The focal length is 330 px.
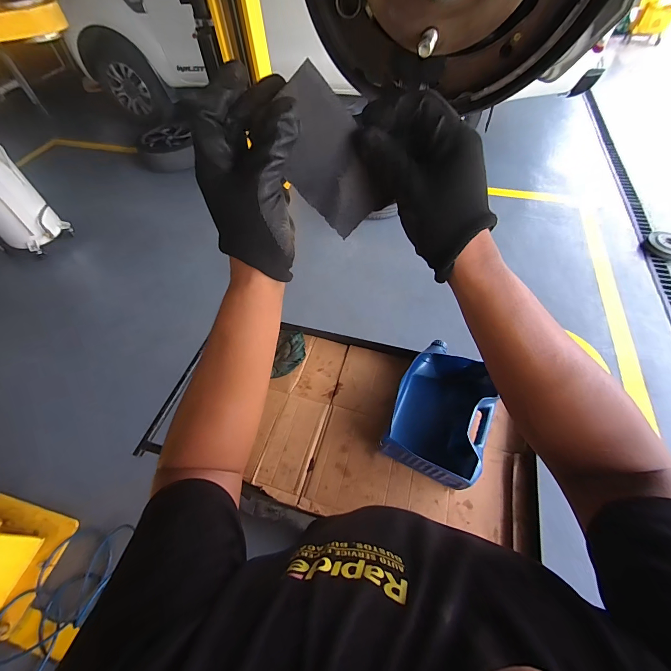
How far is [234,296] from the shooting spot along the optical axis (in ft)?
0.935

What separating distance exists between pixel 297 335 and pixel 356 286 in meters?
1.244

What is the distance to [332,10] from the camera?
29.0cm

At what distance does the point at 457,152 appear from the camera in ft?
0.797

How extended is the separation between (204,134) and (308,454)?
68.5 cm

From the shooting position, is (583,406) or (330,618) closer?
(330,618)

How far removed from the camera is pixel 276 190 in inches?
9.99

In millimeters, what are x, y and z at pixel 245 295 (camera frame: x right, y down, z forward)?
(-77, -35, 280)

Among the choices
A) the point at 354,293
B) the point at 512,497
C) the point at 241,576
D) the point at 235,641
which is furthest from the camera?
the point at 354,293

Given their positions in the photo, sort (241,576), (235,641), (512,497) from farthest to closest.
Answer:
(512,497) → (241,576) → (235,641)

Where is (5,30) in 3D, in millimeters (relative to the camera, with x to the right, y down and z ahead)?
(-424, -392, 417)

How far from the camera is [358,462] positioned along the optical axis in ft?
2.505

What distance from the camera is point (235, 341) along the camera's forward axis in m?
0.300

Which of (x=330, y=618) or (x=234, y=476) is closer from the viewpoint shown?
(x=330, y=618)

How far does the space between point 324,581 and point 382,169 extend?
1.024 feet

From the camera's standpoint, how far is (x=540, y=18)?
0.878 ft

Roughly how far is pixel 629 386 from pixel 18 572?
3.055 m

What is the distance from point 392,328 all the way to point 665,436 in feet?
4.715

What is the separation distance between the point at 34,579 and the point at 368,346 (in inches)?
68.45

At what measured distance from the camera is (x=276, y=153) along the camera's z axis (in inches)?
9.60

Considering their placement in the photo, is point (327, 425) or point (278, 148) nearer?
point (278, 148)

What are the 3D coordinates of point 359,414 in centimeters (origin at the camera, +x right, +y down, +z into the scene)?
(6.0, 20.0, 82.8)

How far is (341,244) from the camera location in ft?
6.561
